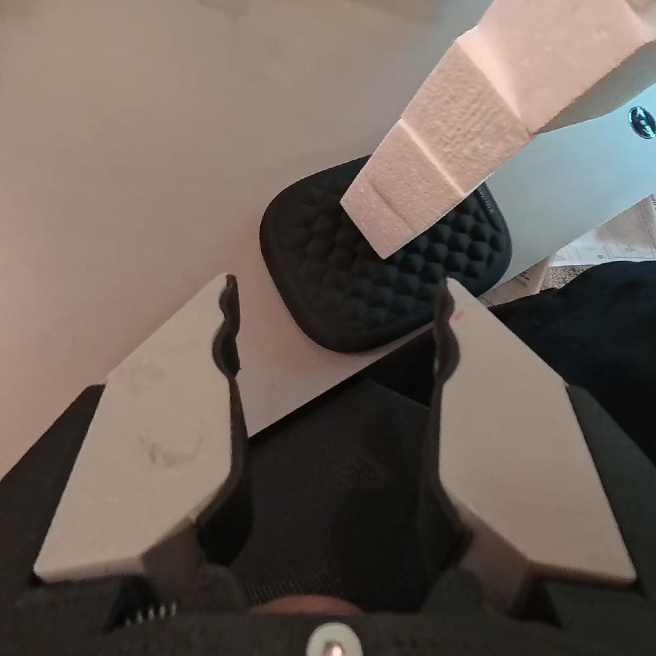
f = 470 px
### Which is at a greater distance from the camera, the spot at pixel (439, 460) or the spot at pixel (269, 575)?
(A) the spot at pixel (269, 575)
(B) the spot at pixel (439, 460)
A

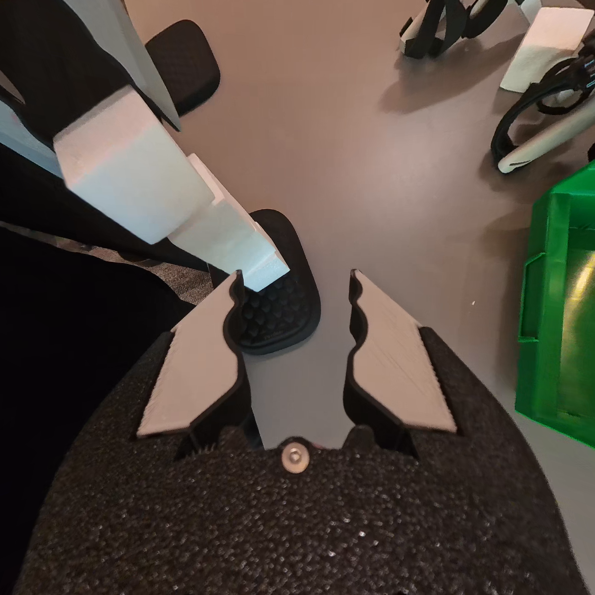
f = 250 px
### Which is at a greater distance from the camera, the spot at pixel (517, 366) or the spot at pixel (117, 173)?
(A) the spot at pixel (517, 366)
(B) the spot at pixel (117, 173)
A

